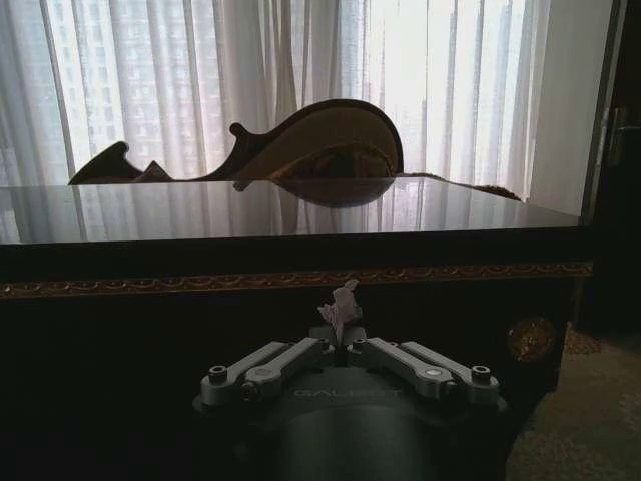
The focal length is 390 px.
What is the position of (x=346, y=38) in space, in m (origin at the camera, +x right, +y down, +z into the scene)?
(0.179, -1.237, 2.352)

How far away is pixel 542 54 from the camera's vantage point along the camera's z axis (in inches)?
95.43

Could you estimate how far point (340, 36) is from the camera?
2.345 m

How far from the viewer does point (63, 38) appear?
7.201 feet

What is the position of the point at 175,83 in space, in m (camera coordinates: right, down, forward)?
(-0.834, -0.946, 2.306)

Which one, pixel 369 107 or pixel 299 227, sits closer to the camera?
pixel 299 227

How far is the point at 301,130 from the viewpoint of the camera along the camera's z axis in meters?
1.836

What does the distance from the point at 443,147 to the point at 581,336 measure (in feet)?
4.404

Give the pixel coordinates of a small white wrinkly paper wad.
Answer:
(341, 304)

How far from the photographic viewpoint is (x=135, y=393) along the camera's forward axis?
0.324 meters

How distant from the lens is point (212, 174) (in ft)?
6.203

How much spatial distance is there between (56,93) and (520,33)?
282.5 centimetres

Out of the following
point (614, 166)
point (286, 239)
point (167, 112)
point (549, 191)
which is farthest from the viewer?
point (167, 112)

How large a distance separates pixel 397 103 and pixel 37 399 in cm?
246.8

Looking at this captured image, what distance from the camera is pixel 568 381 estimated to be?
1.438 meters

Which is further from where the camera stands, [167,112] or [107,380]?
[167,112]

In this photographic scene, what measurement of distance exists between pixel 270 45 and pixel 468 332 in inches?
93.93

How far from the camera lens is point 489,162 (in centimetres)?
258.5
